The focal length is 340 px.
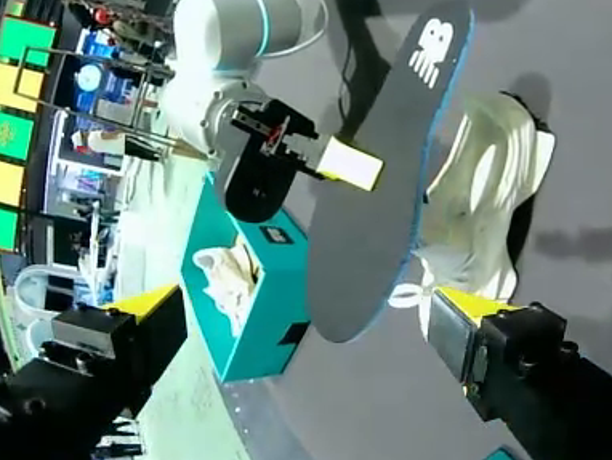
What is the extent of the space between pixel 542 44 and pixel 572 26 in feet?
0.17

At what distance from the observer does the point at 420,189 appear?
196 mm

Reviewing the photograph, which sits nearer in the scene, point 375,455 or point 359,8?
point 375,455

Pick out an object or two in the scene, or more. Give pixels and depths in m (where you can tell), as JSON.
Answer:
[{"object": "insole", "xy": [390, 172], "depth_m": 0.214}, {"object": "shoe", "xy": [487, 188]}]

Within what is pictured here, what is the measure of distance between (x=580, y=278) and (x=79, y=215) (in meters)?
7.40

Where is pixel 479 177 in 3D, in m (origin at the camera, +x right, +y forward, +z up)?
(0.199, 0.350, 0.055)

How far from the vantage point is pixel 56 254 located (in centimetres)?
561.1

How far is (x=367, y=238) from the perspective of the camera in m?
0.22

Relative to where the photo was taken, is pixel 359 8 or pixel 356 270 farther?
pixel 359 8

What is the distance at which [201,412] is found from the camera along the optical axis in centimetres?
321.8

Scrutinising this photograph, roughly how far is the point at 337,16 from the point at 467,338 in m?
0.75

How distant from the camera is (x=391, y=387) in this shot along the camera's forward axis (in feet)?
1.53

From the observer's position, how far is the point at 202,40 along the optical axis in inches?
13.33

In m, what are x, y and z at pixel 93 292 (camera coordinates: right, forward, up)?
(-3.861, 5.298, -1.306)

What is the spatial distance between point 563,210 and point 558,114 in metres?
0.11

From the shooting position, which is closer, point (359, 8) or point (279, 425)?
point (359, 8)

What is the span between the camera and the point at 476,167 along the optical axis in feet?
1.15

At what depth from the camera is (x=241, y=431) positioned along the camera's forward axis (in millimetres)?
2533
